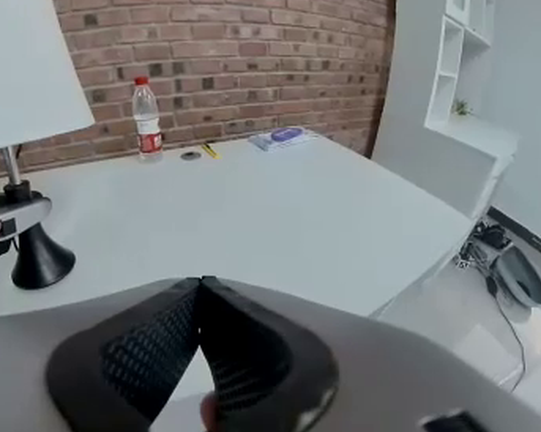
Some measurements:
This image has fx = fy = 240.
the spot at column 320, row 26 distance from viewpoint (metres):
0.80
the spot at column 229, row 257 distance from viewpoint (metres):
0.38
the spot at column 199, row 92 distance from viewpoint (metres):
0.71
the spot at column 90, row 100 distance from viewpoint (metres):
0.53
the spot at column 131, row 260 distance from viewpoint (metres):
0.34
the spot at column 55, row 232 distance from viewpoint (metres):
0.33
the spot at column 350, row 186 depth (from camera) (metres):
0.58
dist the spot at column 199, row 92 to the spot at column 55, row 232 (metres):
0.63
